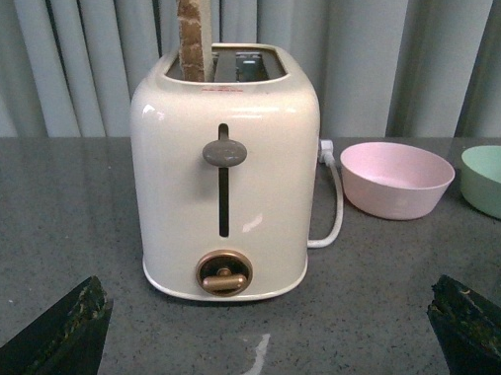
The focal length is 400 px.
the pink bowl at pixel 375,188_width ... 4 inches
